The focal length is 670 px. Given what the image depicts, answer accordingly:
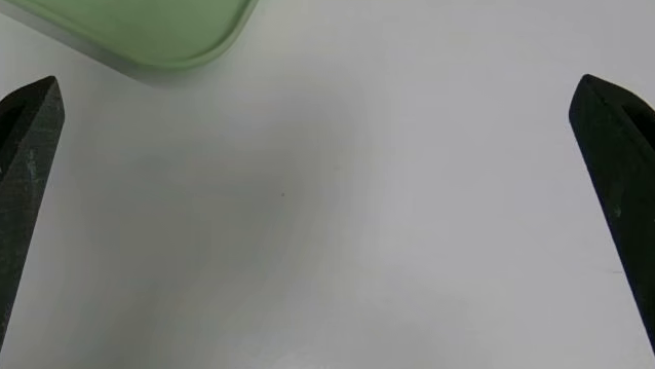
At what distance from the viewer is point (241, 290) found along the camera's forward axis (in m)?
0.269

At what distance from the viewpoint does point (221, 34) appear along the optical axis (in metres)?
0.286

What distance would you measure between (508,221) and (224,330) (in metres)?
0.129

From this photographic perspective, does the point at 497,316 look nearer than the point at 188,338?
No

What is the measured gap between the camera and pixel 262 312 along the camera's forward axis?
0.881ft

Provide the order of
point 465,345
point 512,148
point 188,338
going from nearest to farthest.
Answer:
1. point 188,338
2. point 465,345
3. point 512,148

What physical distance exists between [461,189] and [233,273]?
10.4 cm

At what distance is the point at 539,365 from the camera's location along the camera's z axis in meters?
0.287

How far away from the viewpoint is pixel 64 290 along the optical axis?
10.03 inches

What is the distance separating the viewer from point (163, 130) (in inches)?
10.80

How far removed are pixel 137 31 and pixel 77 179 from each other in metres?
0.069

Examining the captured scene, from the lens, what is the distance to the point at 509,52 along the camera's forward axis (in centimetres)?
31.3

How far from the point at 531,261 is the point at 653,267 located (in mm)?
204

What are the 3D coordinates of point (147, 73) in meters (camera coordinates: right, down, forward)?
(-0.077, -0.048, 0.277)

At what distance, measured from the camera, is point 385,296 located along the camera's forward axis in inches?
11.01

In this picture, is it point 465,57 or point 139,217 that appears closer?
point 139,217

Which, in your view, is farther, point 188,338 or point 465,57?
point 465,57

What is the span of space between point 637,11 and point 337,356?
0.218 m

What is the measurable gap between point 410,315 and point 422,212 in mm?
43

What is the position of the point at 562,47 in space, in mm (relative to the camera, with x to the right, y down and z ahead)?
(109, -64, 319)

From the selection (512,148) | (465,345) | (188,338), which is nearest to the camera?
(188,338)

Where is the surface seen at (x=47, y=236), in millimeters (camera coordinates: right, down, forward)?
(-111, 21, 257)

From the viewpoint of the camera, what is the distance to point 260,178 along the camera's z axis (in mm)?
279
